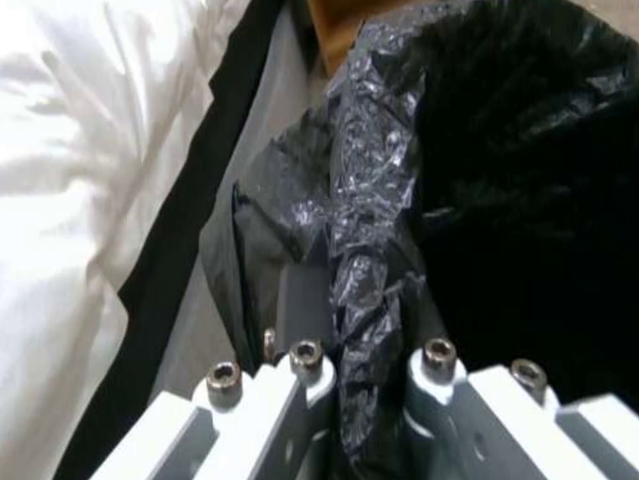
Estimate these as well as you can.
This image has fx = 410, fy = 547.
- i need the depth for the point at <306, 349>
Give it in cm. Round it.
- Roughly 10 cm.
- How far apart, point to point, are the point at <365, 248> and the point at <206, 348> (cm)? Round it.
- Roughly 50 cm in a straight line.
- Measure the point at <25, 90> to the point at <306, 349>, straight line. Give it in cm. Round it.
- About 35 cm.
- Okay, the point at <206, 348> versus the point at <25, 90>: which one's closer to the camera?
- The point at <25, 90>, I think.
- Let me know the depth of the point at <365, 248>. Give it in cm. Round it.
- Roughly 11 cm.
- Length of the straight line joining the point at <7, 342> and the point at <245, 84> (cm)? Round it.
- I get 70 cm.
